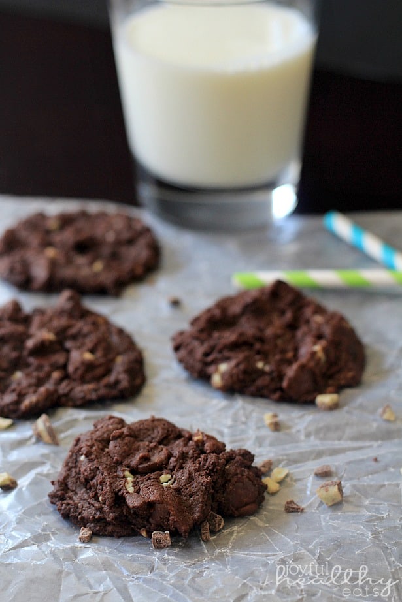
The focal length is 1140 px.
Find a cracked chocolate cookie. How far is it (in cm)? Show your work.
Pixel: (153, 480)
Endpoints: (55, 480), (265, 486)
Span in pixels = sqrt((265 - 55)^2 + (486 - 480)^2) = 210 px
Physical span: about 5.9 cm
Depth = focal length * physical span / span in pixels = 1140 * 5.9 / 210 = 32.0 cm
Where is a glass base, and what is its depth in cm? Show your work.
Pixel: (216, 204)
Endpoints: (139, 200), (295, 207)
Span in pixels = sqrt((295 - 139)^2 + (207 - 200)^2) = 156 px
Physical span: about 6.0 cm
Depth = focal length * physical span / span in pixels = 1140 * 6.0 / 156 = 43.8 cm
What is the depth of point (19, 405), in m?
0.35
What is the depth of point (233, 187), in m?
0.43
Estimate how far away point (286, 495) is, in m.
0.33
